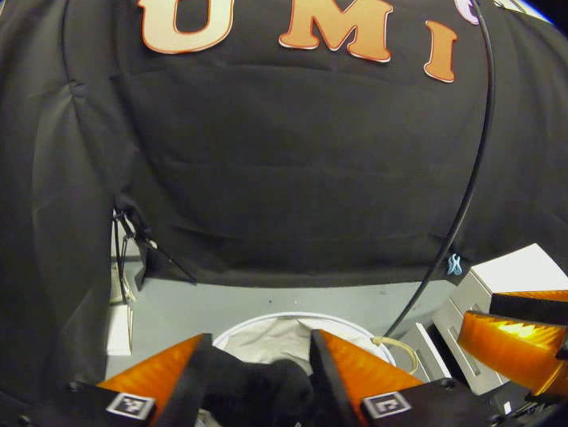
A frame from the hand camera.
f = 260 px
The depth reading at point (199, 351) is 4 inches.
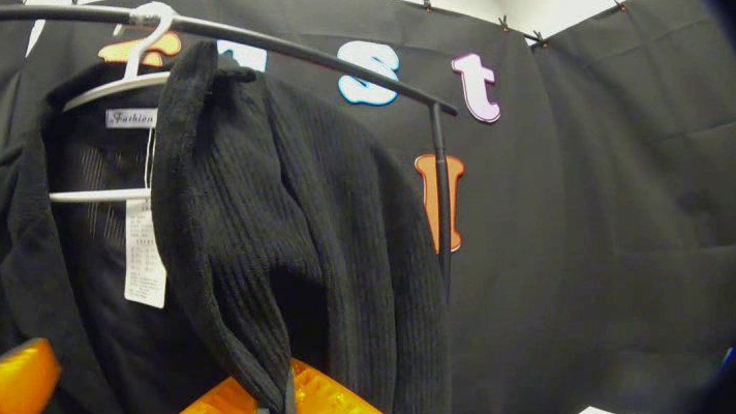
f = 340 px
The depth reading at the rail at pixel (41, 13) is 5 inches.
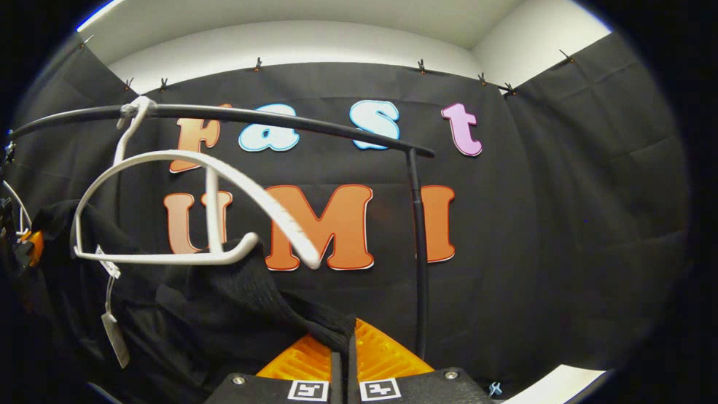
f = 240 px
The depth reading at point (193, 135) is 30 inches.
